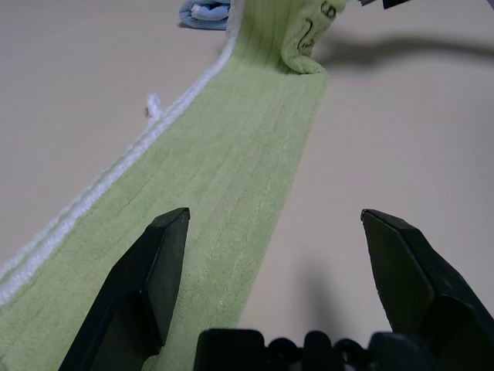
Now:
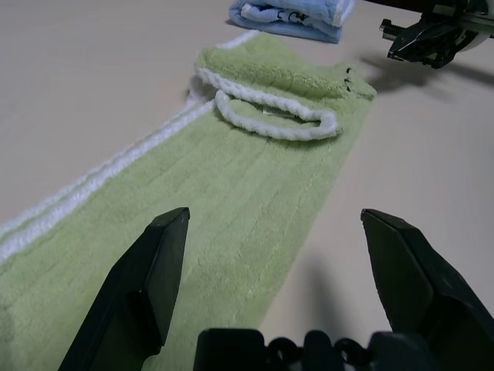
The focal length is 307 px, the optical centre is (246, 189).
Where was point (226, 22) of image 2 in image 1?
[179, 25]
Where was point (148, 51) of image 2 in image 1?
[108, 70]
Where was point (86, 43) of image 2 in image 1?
[46, 73]
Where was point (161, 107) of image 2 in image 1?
[128, 126]
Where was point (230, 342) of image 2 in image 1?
on the gripper
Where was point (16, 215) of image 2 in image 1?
[14, 252]
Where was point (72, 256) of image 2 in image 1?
[70, 279]
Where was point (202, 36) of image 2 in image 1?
[158, 45]
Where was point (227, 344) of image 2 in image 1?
on the gripper
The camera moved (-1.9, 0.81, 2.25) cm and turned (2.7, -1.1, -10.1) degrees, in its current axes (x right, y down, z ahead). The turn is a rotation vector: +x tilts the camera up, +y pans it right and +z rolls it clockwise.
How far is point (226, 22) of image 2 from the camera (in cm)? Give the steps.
Match in image 1: (179, 25)
Lens distortion: small
With the camera's turn undone = (179, 25) rotated by (-2.7, 1.1, 10.1) degrees = (214, 35)
Disparity in y = 35 - 22 = 13 px
Pixels from centre = 35 - 189 = -154 px
Depth = (focal length * move down - pixels from centre * move ahead) / disparity = (307 * 0.81 - (-154) * 2.25) / 13 = (248.67 - (-346.5)) / 13 = 595.17 / 13 = 45.8 cm
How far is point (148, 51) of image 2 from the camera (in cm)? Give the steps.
Match in image 1: (108, 70)
Lens distortion: small
With the camera's turn undone = (108, 70) rotated by (-2.7, 1.1, 10.1) degrees = (139, 66)
Disparity in y = 66 - 51 = 15 px
Pixels from centre = 66 - 189 = -123 px
Depth = (focal length * move down - pixels from centre * move ahead) / disparity = (307 * 0.81 - (-123) * 2.25) / 15 = (248.67 - (-276.75)) / 15 = 525.42 / 15 = 35.0 cm
